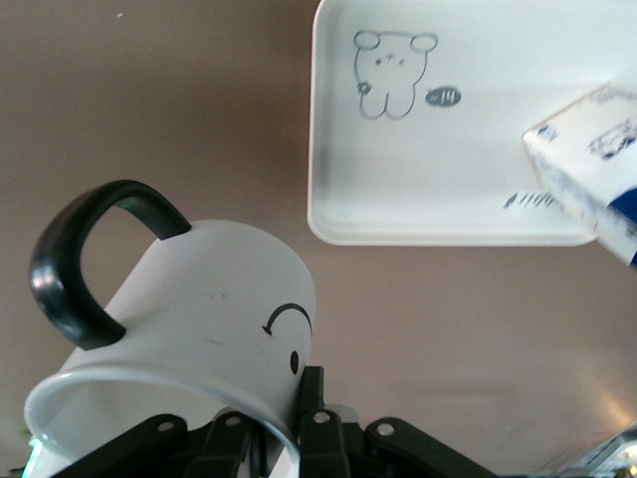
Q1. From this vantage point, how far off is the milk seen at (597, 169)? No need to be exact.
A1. 251 mm

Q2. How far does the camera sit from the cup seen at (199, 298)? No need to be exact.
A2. 133 mm

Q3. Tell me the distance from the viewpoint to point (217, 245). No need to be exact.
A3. 157 mm

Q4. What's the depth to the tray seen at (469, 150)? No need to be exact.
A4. 327 mm

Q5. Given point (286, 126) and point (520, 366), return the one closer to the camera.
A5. Point (286, 126)

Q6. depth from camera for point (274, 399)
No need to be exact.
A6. 122 mm

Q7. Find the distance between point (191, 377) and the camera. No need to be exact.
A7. 112 mm

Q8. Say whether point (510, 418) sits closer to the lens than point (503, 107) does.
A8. Nope

